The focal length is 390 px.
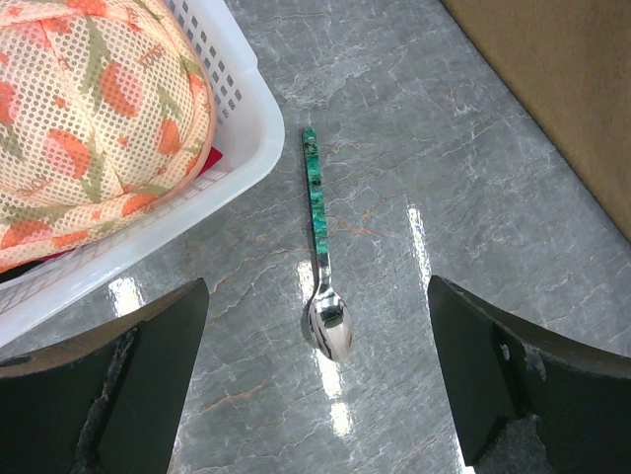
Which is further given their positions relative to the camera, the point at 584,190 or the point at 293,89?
the point at 584,190

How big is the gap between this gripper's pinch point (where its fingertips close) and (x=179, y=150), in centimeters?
16.3

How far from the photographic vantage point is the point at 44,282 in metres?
0.22

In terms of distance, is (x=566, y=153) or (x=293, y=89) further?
(x=566, y=153)

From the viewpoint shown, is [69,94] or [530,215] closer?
[69,94]

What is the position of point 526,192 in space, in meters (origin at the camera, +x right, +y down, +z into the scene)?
(0.243, -0.055, 0.453)

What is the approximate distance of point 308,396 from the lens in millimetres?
360

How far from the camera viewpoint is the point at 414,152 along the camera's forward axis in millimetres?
402

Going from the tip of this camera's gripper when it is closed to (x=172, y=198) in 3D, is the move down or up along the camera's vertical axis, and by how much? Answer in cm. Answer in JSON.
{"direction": "up", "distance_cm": 4.5}

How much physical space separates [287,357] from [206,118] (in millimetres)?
217

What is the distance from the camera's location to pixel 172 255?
0.32 m

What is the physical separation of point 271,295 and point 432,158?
220 millimetres

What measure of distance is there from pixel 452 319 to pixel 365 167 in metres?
0.28

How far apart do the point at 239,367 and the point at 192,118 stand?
21.0 centimetres

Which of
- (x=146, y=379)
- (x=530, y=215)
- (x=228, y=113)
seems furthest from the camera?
(x=530, y=215)

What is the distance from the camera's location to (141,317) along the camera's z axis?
10.3 cm

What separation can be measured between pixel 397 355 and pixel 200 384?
0.19 meters

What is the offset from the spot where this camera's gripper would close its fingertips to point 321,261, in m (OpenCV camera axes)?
(0.002, 0.002, 0.211)

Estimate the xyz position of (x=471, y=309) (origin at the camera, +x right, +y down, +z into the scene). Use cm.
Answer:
(4.2, 2.0, 10.8)

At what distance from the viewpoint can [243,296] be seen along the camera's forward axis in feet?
1.12

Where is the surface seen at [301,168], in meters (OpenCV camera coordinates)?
(-0.019, -0.065, 0.361)

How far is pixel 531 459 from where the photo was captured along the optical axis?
79 millimetres

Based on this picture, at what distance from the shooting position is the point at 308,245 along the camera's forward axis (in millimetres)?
362

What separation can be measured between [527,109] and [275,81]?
0.31 metres

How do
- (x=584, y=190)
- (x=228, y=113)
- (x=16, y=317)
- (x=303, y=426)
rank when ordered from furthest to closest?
1. (x=584, y=190)
2. (x=303, y=426)
3. (x=228, y=113)
4. (x=16, y=317)

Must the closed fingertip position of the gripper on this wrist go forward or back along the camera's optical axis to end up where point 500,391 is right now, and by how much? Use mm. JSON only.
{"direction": "back", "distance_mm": 59}

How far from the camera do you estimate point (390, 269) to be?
15.41 inches
